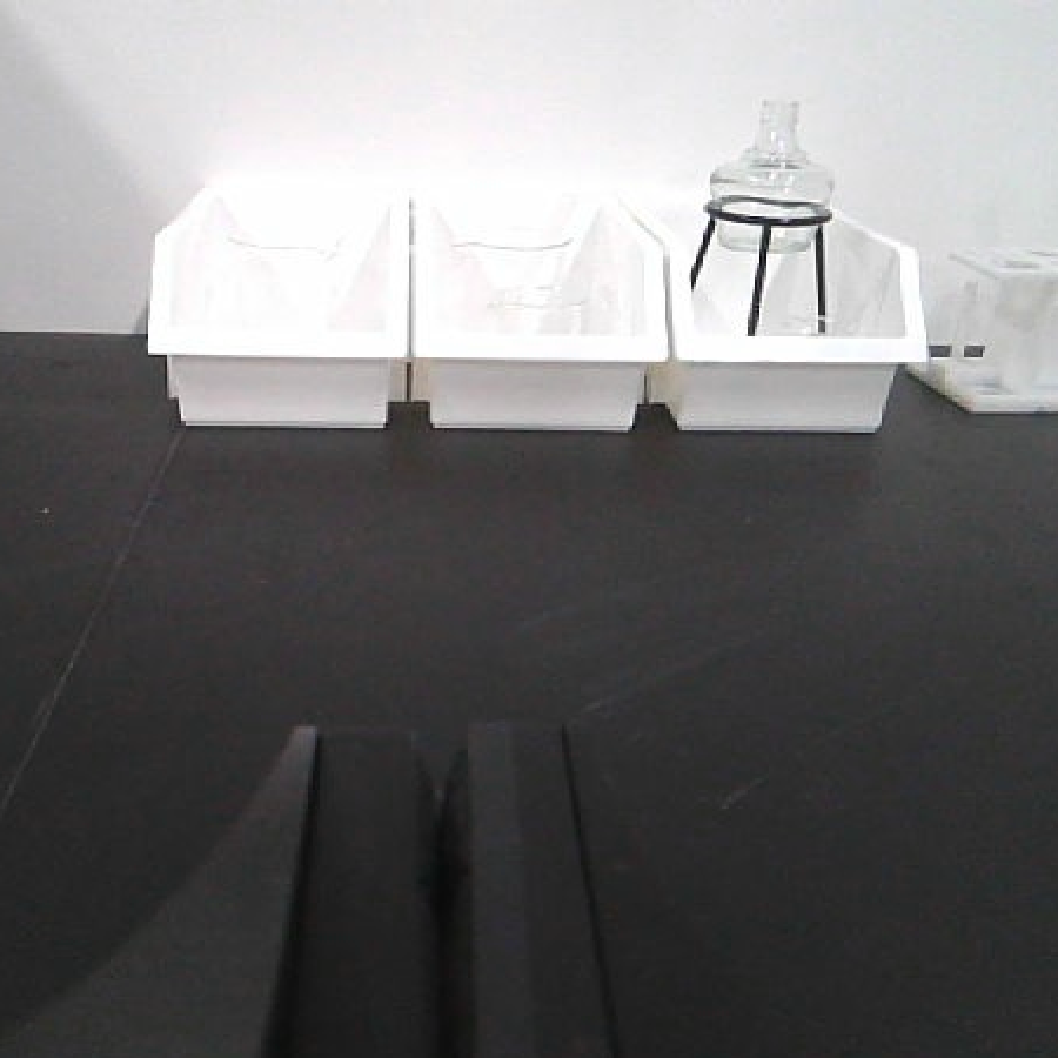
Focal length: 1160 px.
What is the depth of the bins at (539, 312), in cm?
69.9
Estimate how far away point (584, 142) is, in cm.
85.2
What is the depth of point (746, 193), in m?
0.72
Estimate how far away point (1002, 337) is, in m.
0.80
